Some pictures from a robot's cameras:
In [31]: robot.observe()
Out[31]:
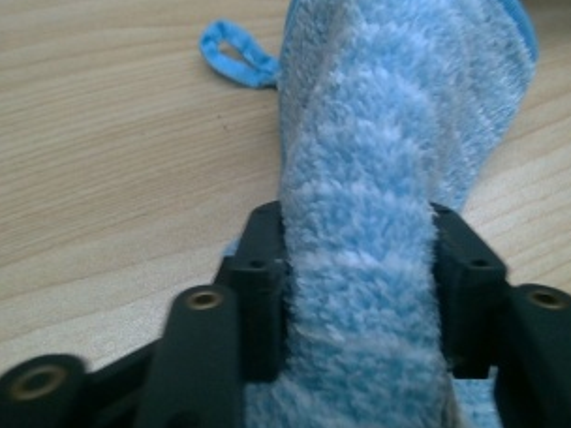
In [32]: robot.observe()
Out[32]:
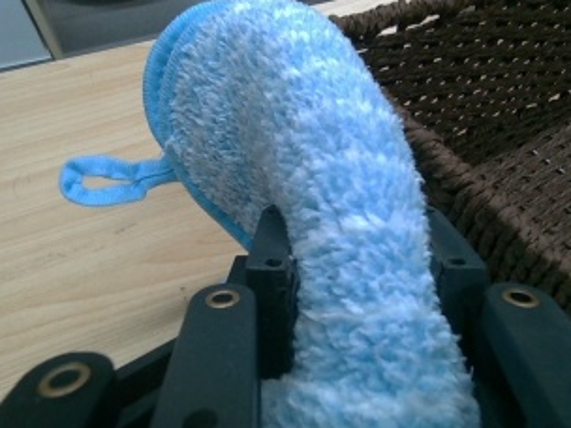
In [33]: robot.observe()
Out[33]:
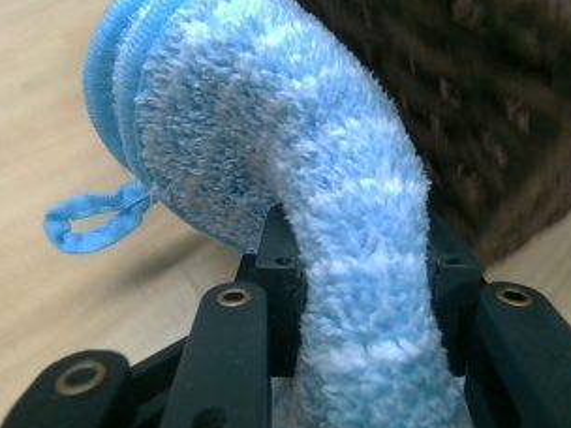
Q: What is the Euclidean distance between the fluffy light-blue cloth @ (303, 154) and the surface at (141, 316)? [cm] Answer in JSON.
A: {"value_cm": 11.0}
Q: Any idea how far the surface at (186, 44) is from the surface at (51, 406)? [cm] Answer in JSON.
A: {"value_cm": 6.7}
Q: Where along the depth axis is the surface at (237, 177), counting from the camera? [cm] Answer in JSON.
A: {"value_cm": 9.8}
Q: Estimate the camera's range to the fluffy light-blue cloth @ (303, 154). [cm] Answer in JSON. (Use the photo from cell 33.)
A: {"value_cm": 7.7}
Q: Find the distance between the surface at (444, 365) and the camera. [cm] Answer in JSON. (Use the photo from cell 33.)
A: {"value_cm": 7.0}
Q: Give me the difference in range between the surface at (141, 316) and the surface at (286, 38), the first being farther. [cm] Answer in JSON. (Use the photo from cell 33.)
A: {"value_cm": 7.8}
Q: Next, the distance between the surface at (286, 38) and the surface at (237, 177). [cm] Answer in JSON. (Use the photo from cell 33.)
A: {"value_cm": 3.4}
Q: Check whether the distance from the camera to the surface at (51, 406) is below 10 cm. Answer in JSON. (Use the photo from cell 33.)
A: {"value": true}
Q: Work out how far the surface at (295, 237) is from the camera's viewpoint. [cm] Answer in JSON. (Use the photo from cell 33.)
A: {"value_cm": 7.9}
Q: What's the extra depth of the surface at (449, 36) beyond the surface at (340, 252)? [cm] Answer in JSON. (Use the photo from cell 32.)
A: {"value_cm": 15.2}
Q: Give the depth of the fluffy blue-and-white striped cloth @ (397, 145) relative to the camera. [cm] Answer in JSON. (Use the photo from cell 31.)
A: {"value_cm": 8.8}
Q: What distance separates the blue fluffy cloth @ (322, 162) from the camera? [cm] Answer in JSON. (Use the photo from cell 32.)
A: {"value_cm": 8.0}
